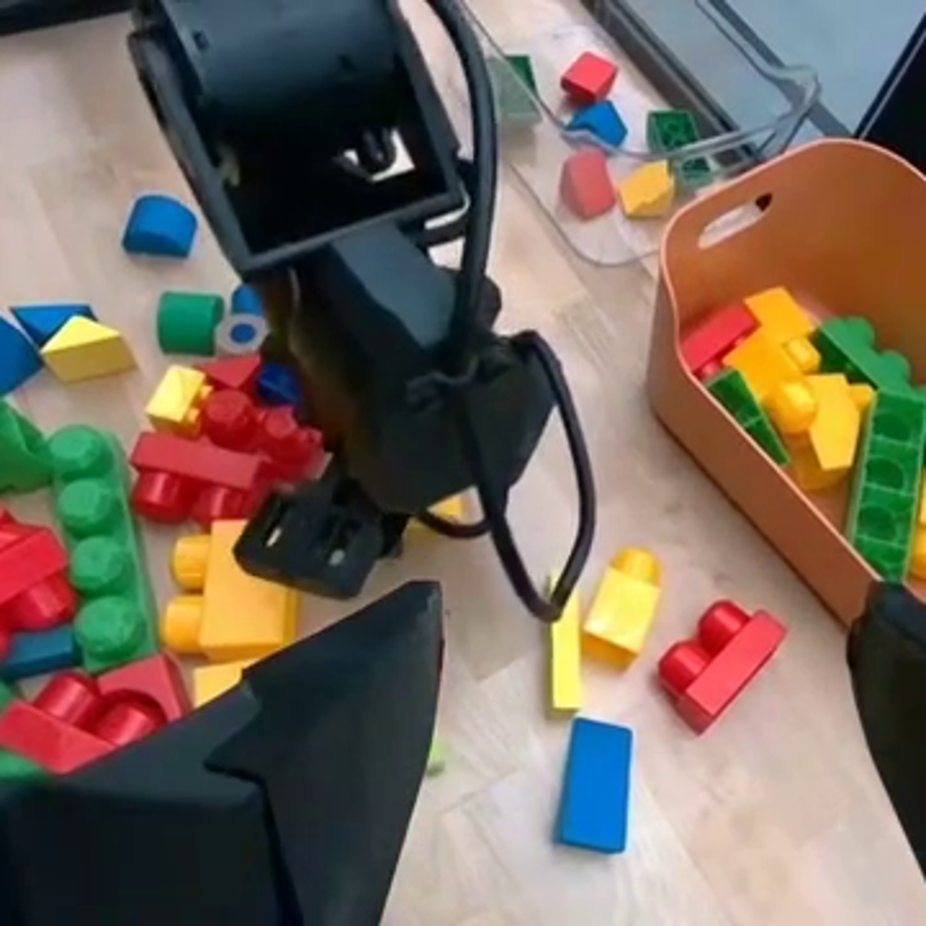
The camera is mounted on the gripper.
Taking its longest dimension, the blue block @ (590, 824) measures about 6 cm.
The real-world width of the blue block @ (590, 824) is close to 3 cm.
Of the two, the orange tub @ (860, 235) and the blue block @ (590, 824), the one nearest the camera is the blue block.
